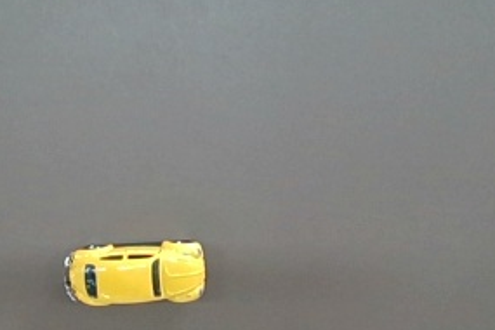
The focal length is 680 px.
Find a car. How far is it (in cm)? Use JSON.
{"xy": [132, 275], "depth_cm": 50.6}
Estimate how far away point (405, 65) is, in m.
0.502
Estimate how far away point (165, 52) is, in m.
0.502
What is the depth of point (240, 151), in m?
0.518
